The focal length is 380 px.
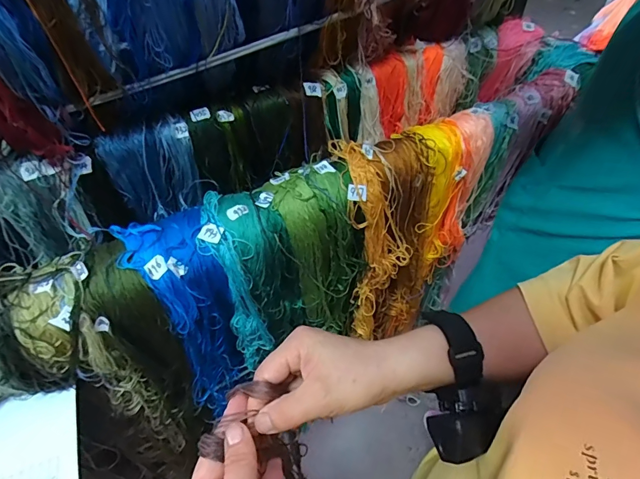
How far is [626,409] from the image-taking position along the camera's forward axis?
18.3 centimetres

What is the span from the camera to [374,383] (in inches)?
10.37

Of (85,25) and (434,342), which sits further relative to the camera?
(85,25)

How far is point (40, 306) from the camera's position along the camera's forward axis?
0.366 metres

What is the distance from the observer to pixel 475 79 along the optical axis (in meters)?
0.733

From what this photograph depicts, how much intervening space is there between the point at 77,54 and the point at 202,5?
0.144 metres

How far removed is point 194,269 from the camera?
406 mm

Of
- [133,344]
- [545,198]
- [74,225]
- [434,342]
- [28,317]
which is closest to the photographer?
[434,342]

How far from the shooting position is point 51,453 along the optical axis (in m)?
0.362

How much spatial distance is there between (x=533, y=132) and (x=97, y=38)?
1.975 feet

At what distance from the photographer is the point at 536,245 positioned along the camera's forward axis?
56.5 centimetres

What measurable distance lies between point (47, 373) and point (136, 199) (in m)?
0.237

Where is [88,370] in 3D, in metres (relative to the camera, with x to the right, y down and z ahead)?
(-0.243, 0.138, 0.403)

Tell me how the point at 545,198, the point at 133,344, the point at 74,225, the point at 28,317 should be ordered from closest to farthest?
the point at 28,317 → the point at 133,344 → the point at 74,225 → the point at 545,198

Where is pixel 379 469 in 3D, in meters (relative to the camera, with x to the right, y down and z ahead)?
(0.189, 0.727, 1.210)

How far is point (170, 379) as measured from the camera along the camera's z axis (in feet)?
1.564

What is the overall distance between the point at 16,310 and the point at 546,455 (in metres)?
0.439

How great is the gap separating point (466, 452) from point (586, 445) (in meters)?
0.090

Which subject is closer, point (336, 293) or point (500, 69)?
point (336, 293)

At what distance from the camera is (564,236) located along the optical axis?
515 mm

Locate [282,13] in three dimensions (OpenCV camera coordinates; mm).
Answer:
(-48, -289, 488)

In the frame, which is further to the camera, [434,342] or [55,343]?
[55,343]

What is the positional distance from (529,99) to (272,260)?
461 millimetres
